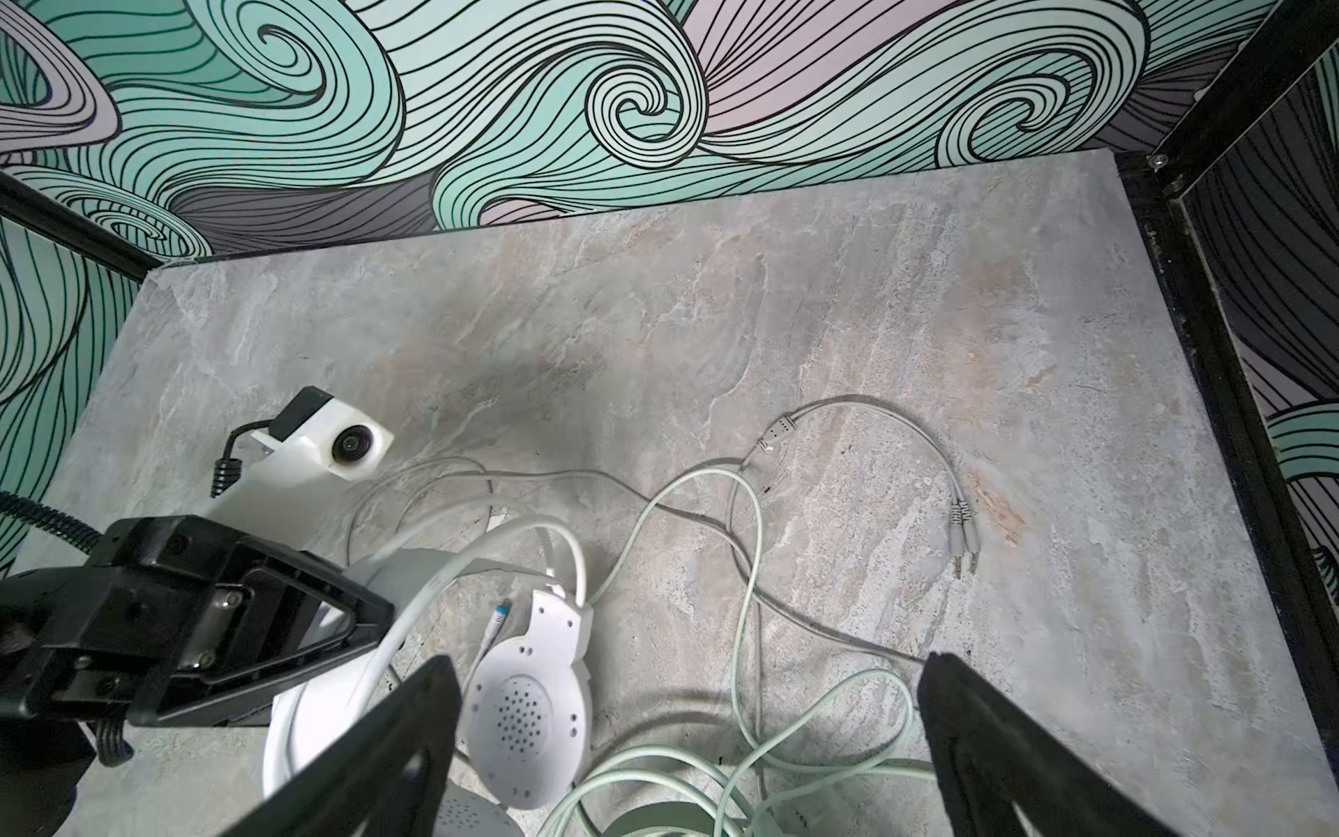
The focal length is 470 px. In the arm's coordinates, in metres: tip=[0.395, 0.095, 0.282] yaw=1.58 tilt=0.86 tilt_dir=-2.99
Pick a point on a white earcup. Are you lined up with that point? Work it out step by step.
White earcup: at (524, 717)
Spot straight below the gripper: (747, 632)
Offset right in the image ~ -0.140 m
Offset up in the image ~ -0.044 m
Image right, in the arm's axes = (cos(yaw), sin(yaw)) = (cos(1.58), sin(1.58)) = (-0.009, 1.000)
Image up, in the arm's axes = (-sin(yaw), cos(yaw)) = (-1.000, -0.009)
Move = offset right * image right + offset up * image up = -0.140 * (-0.009, 1.000) + (-0.044) * (-1.000, -0.009) = (0.045, -0.140) m
New position = tip + move = (0.395, 0.095) + (0.045, -0.140) = (0.440, -0.045) m
Length of the move = sqrt(0.045**2 + (-0.140)**2) = 0.147 m
Lined up (within 0.02 m)? 0.147 >= 0.02, so no
